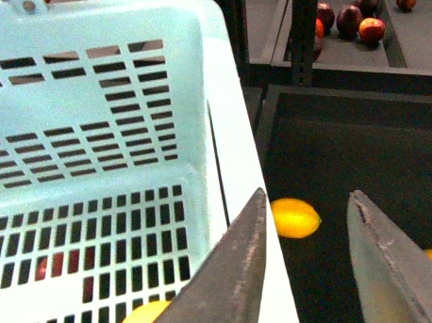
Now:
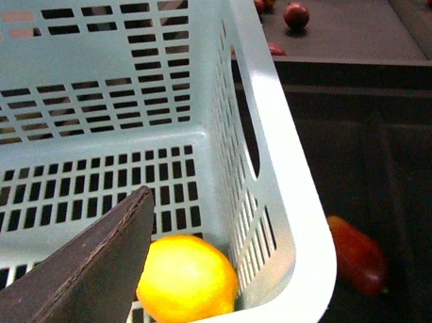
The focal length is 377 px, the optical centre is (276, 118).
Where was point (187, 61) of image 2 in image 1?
[168, 101]
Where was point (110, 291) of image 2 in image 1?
on the gripper
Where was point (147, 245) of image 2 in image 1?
on the gripper
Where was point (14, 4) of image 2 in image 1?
out of view
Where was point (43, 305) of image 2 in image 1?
on the gripper
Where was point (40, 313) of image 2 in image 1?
on the gripper
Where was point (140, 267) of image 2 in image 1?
on the gripper
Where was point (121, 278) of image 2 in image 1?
on the gripper
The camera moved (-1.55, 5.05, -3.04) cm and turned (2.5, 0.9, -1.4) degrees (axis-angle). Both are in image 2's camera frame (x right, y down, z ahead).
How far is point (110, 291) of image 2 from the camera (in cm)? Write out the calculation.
Match in image 1: it moves with the camera, so can't triangulate
Estimated depth ≈ 7.9 cm
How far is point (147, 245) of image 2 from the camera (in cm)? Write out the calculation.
Match in image 1: it moves with the camera, so can't triangulate
Estimated depth ≈ 9.6 cm
